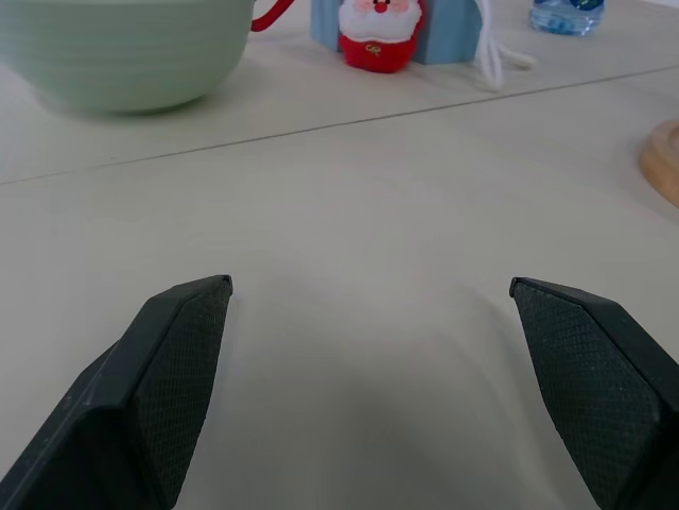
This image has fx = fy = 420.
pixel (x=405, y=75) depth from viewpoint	313 millimeters
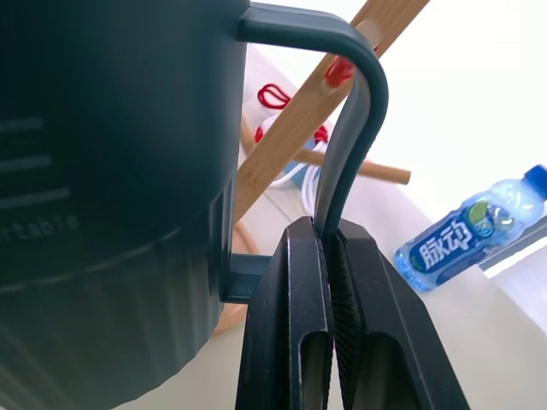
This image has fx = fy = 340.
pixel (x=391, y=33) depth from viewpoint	166 millimeters
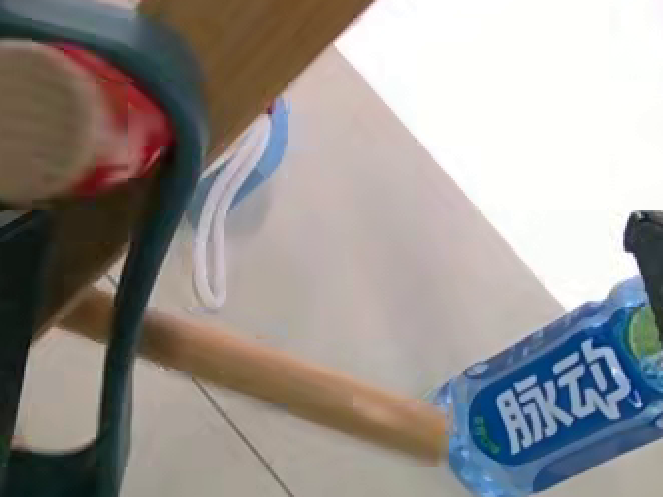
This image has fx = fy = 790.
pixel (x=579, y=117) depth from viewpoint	674 millimeters
